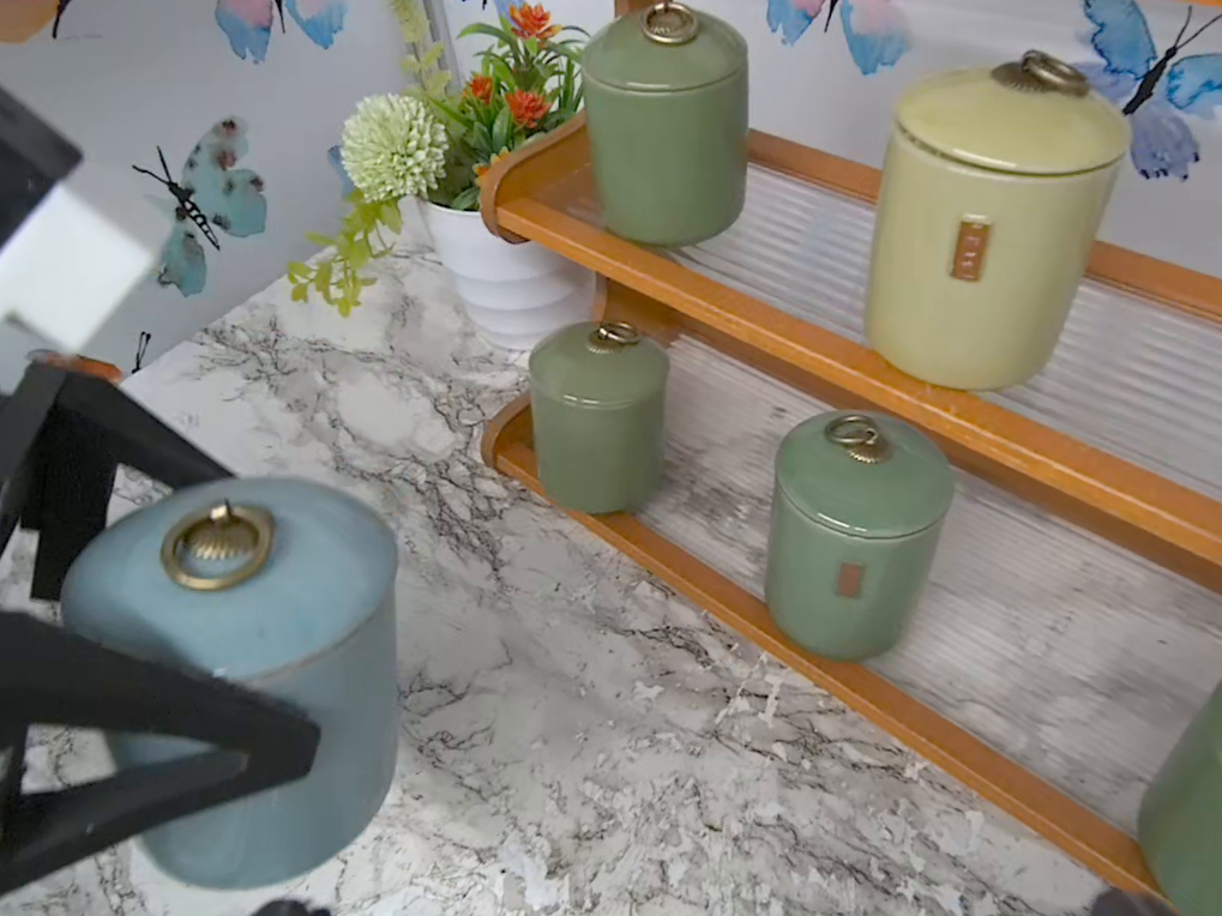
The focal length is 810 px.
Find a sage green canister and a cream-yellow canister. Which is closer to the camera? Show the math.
Sage green canister: pixel (668, 109), depth ≈ 34.0 cm
Cream-yellow canister: pixel (1004, 144), depth ≈ 25.8 cm
Comparison: 25.8 < 34.0
Closer to the camera: cream-yellow canister
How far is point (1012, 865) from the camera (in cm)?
35.1
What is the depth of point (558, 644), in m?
0.433
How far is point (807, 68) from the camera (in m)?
0.612
